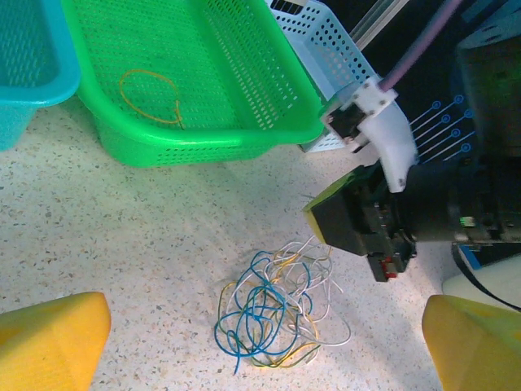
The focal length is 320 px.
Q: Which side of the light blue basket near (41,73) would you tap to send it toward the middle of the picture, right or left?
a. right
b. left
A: b
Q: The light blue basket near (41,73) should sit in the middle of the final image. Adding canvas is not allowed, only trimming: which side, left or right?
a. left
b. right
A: b
